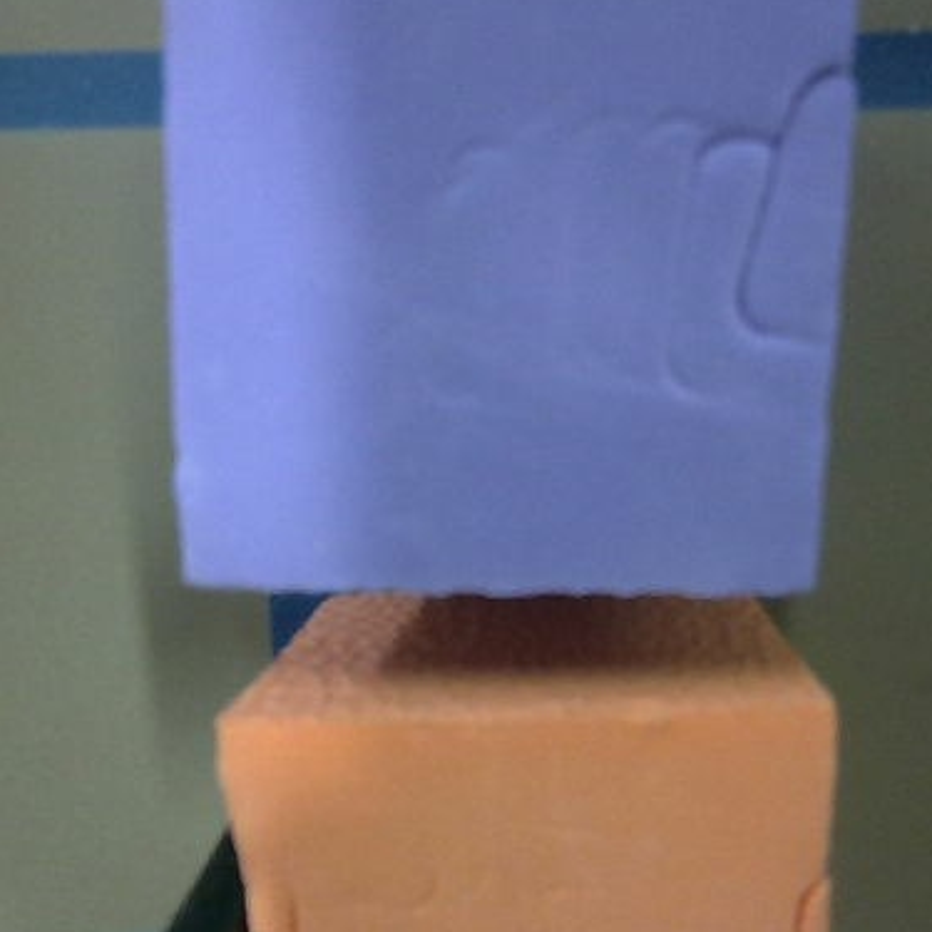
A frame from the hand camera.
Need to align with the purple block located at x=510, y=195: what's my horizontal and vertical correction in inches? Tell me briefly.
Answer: The offset is 0.6 inches to the left and 3.1 inches up.
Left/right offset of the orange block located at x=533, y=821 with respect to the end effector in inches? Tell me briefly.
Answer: Looks like 0.6 inches to the left.
